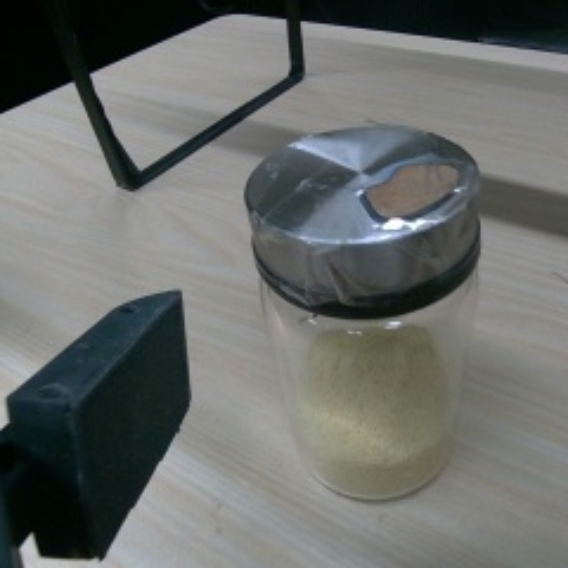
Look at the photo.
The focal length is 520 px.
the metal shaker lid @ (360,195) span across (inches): 2
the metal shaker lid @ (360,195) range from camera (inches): 4
